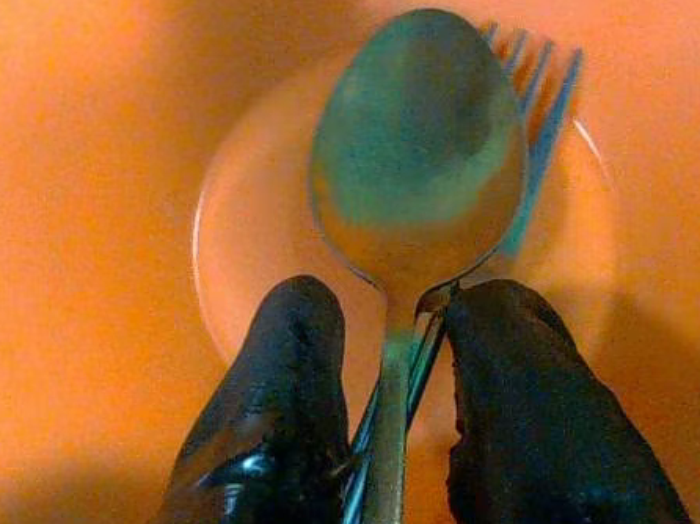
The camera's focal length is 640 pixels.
The distance between the lens and the spoon at (410, 157) is 0.116 m.
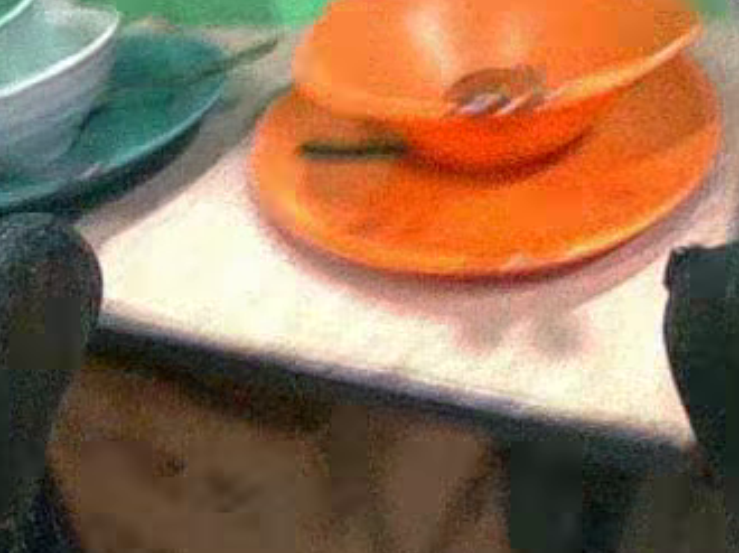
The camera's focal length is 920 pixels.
The distance between the lens and the point at (406, 301) is 0.346 m.
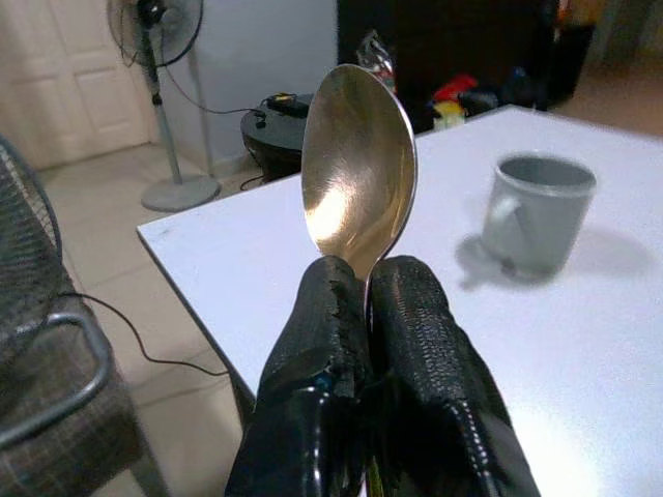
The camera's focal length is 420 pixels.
The distance between the lens and the golden metal spoon at (356, 171) is 0.122 m.
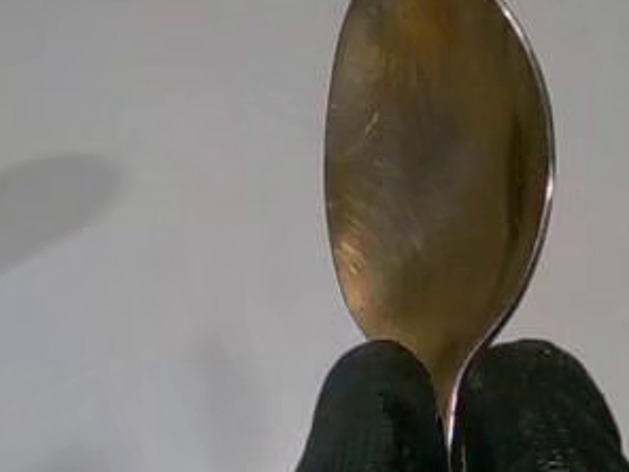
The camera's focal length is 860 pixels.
The distance between the lens and the point at (555, 428) is 0.073 m.
